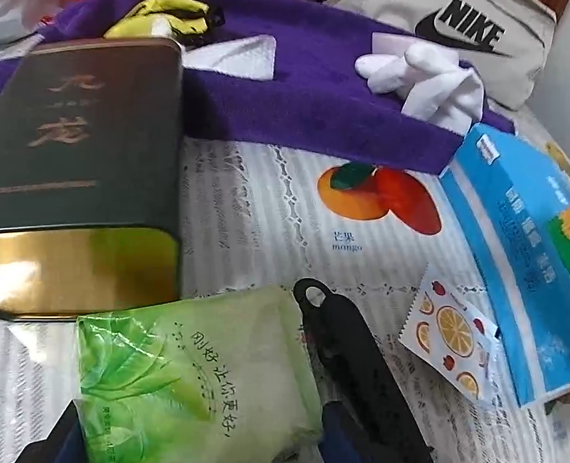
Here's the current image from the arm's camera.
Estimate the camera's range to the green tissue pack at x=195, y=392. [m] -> 0.096
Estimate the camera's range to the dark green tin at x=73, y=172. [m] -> 0.095
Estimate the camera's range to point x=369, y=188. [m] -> 0.221
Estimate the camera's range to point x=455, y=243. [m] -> 0.217
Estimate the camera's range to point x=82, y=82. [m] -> 0.122
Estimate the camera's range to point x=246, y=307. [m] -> 0.115
